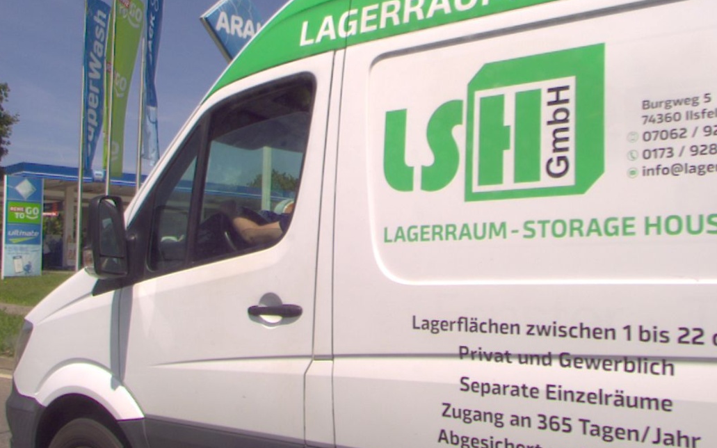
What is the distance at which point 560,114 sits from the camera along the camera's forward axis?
6.90 feet

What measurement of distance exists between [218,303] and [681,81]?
1.78 meters

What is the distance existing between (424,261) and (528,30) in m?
0.78

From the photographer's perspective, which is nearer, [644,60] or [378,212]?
[644,60]

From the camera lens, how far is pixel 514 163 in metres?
2.13

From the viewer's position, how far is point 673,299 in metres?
1.82

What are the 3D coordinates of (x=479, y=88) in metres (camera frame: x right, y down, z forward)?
(0.40, -0.42, 2.24)

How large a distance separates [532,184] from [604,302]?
41cm

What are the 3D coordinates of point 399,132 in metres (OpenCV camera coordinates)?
(0.14, -0.30, 2.36)

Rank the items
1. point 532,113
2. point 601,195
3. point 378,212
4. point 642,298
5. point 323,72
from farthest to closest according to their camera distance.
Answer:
point 323,72
point 378,212
point 532,113
point 601,195
point 642,298

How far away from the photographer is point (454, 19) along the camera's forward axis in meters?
2.31

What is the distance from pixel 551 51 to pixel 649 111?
0.38 meters

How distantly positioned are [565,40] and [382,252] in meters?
0.87

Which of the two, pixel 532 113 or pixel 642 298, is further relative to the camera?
pixel 532 113

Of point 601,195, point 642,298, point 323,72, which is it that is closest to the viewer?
point 642,298

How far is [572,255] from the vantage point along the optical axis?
6.60 feet

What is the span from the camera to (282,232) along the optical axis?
2.60 meters

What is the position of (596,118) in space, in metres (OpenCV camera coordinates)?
(0.71, -0.30, 2.03)

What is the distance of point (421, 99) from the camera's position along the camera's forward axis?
2.32 meters

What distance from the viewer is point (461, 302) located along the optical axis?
215cm

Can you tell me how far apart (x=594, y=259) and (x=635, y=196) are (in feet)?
0.68

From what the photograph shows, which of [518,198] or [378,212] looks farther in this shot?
[378,212]

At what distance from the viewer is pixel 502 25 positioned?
2.23 m
